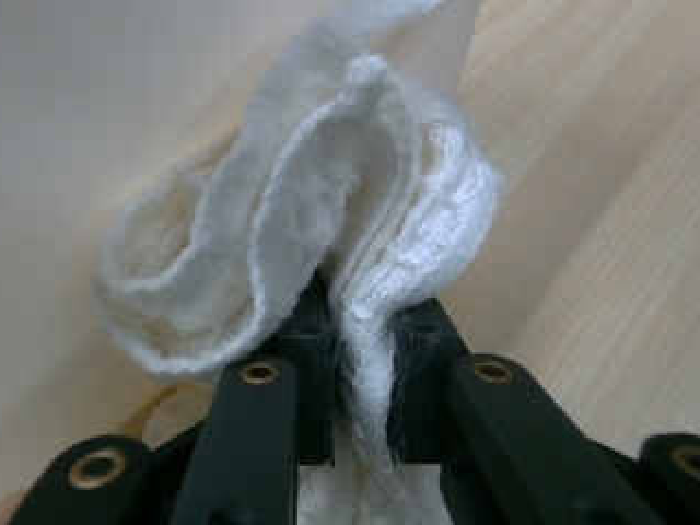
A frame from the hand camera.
### How much distance separates the camera from the point at 499,322?
Around 0.149 m

### How far is the point at 346,106 from me, looking through this camera?
Around 0.082 m

### Report the depth value at the point at 589,261.
Around 0.157 m

### What is the depth separation between the point at 270,208 and the point at 563,215, the farther of the two?
Around 0.082 m

### whats closer to the camera the point at 585,232 or the point at 287,114
The point at 287,114

### what is distance between the point at 346,106 and the point at 270,208
Around 0.022 m

